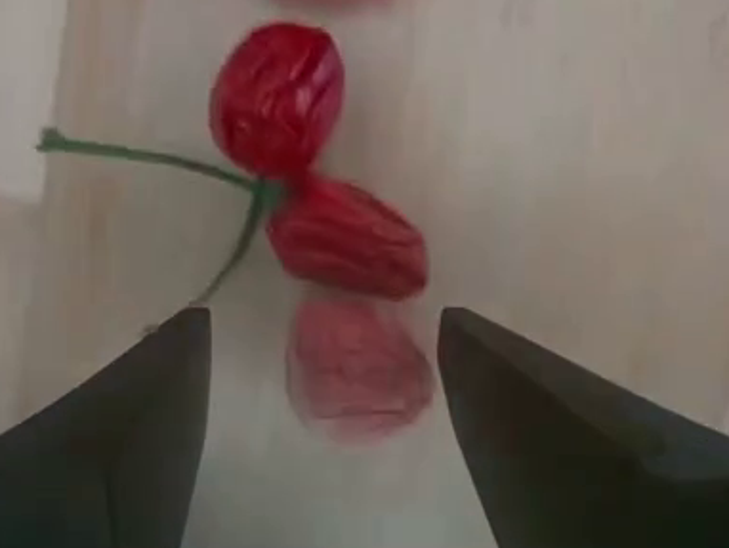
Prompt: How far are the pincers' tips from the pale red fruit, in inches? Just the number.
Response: 0.3

